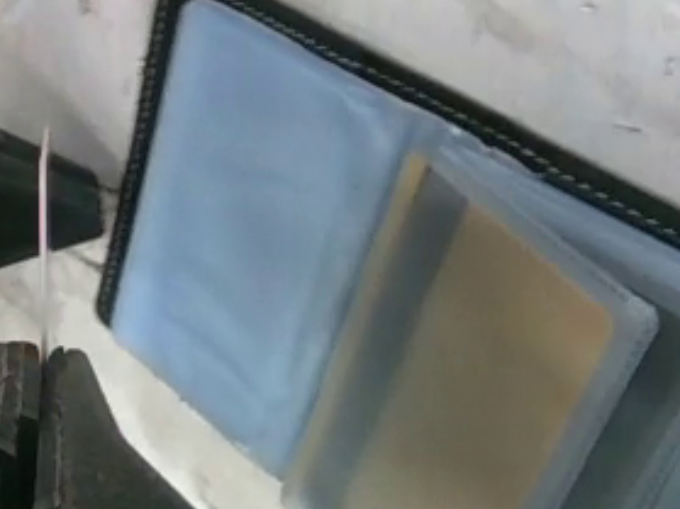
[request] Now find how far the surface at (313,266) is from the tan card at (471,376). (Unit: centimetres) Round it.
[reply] 5
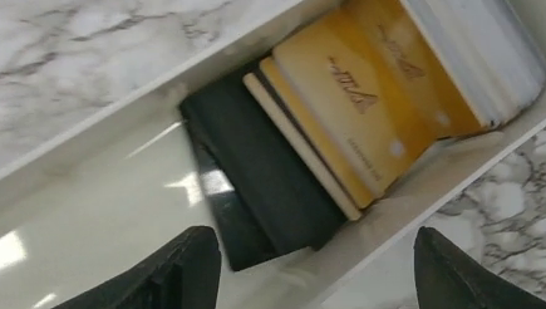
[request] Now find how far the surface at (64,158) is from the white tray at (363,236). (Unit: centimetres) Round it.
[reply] 13
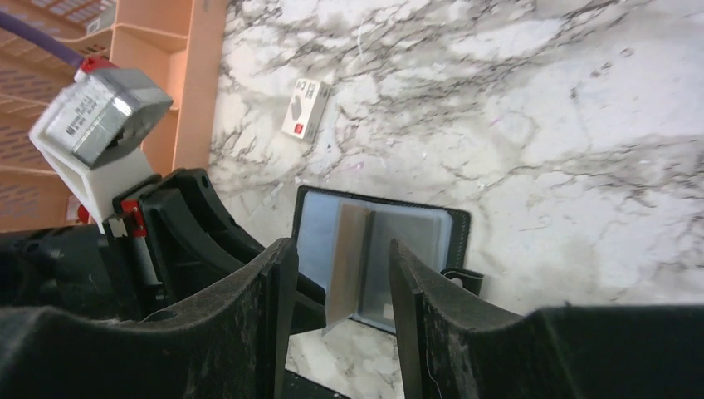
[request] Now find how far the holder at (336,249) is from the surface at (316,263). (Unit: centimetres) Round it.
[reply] 6
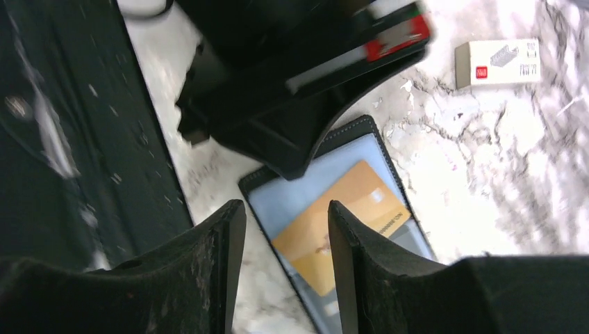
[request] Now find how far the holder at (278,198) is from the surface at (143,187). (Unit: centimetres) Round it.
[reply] 9
